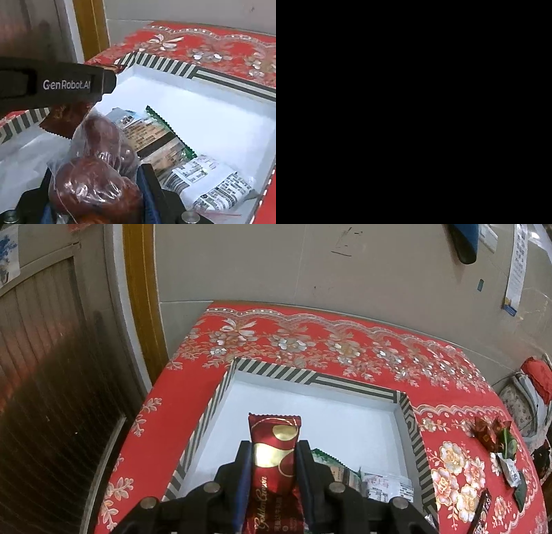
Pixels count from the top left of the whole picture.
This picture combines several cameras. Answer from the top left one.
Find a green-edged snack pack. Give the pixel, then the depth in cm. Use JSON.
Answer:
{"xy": [157, 137], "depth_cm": 20.2}

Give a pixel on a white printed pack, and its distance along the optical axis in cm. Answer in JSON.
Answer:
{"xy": [213, 187], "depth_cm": 16.4}

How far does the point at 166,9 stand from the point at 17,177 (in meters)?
0.541

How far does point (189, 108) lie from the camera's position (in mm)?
281

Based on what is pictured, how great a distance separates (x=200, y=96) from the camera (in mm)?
296

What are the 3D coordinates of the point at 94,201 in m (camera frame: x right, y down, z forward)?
(-0.015, 0.031, 0.082)

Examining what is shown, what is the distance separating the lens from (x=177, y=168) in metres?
0.181

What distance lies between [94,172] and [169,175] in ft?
0.316

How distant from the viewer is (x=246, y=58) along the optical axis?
1.285ft

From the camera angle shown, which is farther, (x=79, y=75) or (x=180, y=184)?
(x=180, y=184)

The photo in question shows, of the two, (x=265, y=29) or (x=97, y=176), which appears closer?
(x=97, y=176)

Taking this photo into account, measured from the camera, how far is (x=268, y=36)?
479 mm

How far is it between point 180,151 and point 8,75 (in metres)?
0.154

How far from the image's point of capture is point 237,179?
17.1cm

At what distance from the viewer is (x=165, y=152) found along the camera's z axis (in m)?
0.194

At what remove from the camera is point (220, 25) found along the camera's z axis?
0.554 meters

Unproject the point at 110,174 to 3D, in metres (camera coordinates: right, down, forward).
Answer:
(-0.010, 0.024, 0.093)

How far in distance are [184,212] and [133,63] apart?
0.927ft

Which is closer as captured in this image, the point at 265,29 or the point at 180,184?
the point at 180,184
